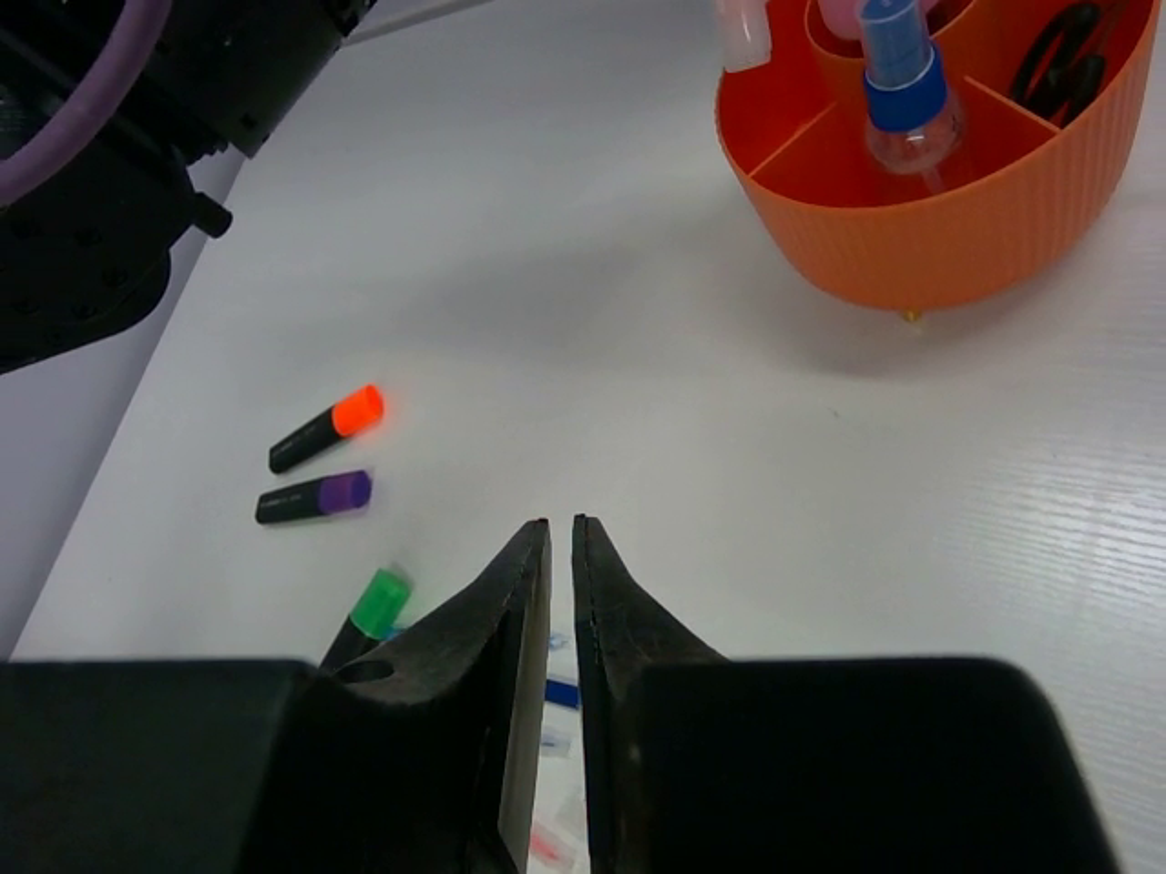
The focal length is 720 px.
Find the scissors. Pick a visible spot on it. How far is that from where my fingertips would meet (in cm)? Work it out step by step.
Where the fingertips would meet: at (560, 535), depth ≈ 14.9 cm
Scissors: at (1070, 82), depth ≈ 23.3 cm
Ahead = object depth − fingertip depth = 23.3 − 14.9 = 8.4 cm
Right of the fingertips ≈ 16.4 cm
Down from the fingertips ≈ -13.7 cm
Distance = √(ahead² + right² + down²) = √(8.4² + 16.4² + (-13.7)²) = 23.0 cm
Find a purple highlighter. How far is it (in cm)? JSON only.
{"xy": [341, 492], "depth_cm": 45.7}
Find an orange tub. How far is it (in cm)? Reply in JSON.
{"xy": [767, 117], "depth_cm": 31.4}
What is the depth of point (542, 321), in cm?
44.0
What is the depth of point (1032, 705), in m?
0.033
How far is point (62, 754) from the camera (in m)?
0.032
